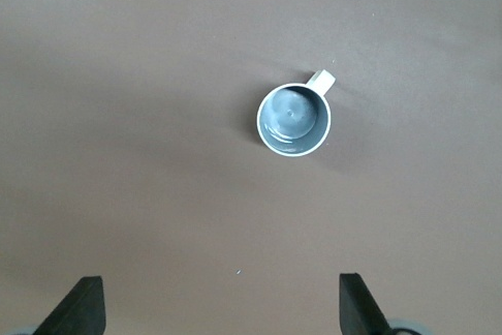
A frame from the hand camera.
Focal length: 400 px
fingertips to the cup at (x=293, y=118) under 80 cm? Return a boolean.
true
